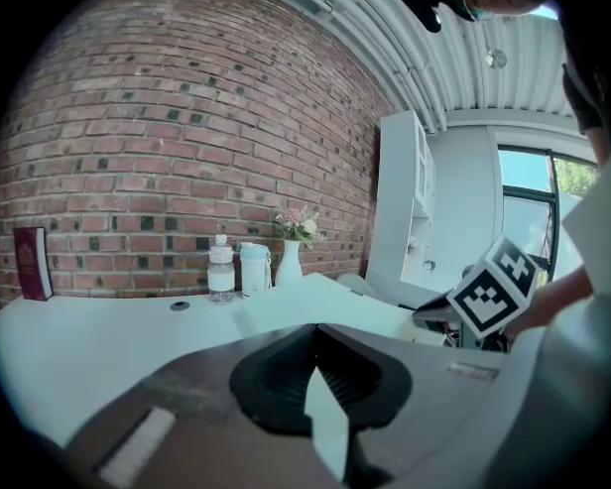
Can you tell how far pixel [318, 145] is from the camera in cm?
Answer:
64.4 cm
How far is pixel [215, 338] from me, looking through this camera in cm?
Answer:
26.9 cm
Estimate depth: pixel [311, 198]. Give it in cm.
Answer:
67.5 cm
